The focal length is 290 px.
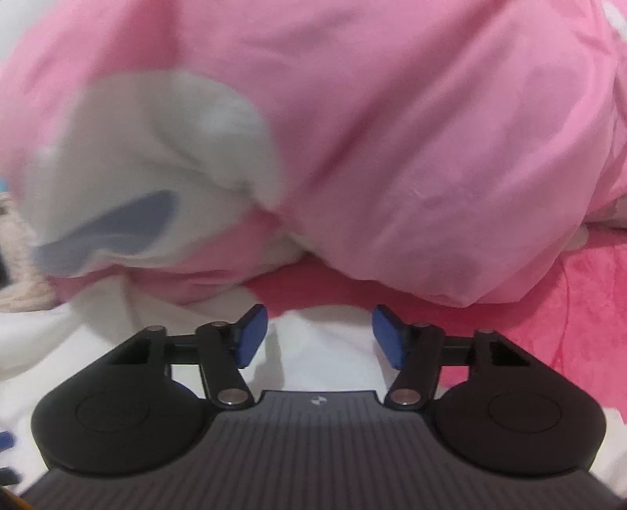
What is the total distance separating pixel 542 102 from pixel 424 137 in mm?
56

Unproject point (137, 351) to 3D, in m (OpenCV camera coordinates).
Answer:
(-0.057, 0.033, 0.074)

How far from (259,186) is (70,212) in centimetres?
9.9

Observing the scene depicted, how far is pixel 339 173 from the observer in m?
0.12

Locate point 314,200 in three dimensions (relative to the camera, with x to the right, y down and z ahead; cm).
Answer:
(-0.2, -2.1, 13.0)

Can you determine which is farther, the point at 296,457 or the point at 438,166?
the point at 438,166

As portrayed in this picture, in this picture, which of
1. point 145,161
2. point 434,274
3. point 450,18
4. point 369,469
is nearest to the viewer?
point 369,469

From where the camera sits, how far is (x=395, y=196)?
0.12m

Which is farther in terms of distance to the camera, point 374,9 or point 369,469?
point 374,9

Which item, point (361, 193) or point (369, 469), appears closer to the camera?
point (369, 469)

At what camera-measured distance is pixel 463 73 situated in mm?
82

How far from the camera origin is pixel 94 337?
176 mm

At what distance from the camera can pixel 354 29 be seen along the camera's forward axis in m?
0.08

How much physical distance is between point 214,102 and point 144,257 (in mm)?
104

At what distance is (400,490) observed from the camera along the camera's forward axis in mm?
33

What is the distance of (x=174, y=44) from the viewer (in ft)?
0.27

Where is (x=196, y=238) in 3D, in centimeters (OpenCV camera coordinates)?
(-7.1, -0.4, 15.6)

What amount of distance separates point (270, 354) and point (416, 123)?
158 millimetres

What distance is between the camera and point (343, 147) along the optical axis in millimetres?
107

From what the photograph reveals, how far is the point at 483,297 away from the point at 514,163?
0.09 meters

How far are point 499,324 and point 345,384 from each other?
0.11 m

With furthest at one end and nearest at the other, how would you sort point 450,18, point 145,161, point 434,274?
point 434,274
point 145,161
point 450,18

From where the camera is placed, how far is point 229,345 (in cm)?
8.9
